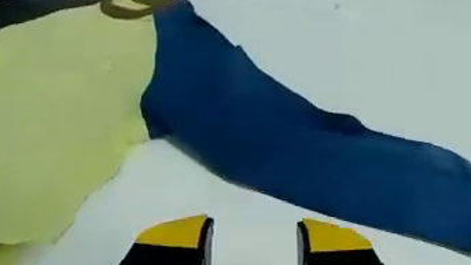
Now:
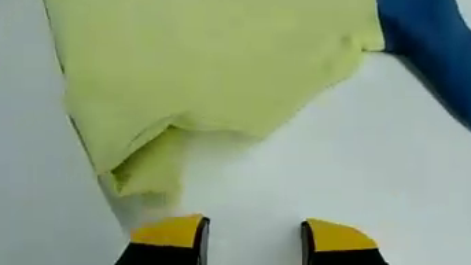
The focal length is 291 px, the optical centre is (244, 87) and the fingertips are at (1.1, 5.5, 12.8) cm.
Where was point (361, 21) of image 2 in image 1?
[125, 115]
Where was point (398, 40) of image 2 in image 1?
[162, 123]
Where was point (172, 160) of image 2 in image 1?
out of view
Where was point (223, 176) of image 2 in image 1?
out of view
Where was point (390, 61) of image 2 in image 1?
[158, 144]
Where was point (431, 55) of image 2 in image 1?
[197, 126]
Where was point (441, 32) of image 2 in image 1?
[219, 93]
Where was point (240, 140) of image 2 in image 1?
[41, 245]
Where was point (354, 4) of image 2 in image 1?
[123, 99]
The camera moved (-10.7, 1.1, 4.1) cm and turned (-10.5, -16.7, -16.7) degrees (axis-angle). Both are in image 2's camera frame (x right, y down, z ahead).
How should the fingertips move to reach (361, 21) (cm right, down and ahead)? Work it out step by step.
Same point in image 1: (125, 115)
Lens distortion: too large to triangulate
Depth: about 19.3 cm
Right of the camera: about 8.4 cm
Down from the camera: about -4.8 cm
From the fingertips = (right, down, depth) - fingertips = (8.4, -4.8, 19.3) - (1.1, 5.5, 12.8) = (7.3, -10.3, 6.5) cm
Between the fingers? no
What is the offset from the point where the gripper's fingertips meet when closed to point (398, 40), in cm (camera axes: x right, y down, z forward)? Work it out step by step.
Same point in image 1: (162, 123)
Lens distortion: too large to triangulate
Depth: about 18.4 cm
Right of the camera: about 10.9 cm
Down from the camera: about -3.3 cm
From the fingertips = (right, down, depth) - fingertips = (10.9, -3.3, 18.4) - (1.1, 5.5, 12.8) = (9.8, -8.8, 5.6) cm
Between the fingers? no
